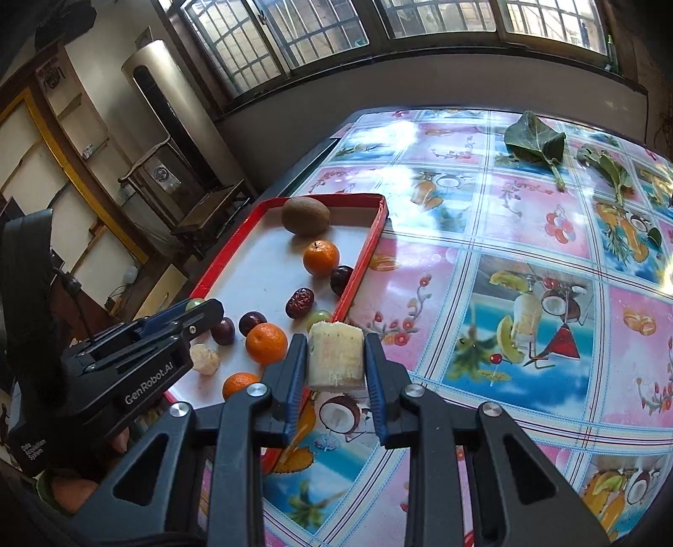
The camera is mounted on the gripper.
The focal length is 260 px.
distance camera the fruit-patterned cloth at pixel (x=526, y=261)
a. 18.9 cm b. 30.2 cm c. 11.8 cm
a. 18.9 cm
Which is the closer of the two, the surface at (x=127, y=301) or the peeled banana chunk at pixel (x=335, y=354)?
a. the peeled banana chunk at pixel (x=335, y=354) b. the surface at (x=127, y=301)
a. the peeled banana chunk at pixel (x=335, y=354)
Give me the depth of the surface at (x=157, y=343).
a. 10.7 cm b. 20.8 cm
a. 10.7 cm
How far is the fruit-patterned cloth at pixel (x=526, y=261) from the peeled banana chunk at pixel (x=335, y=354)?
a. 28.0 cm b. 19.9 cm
b. 19.9 cm
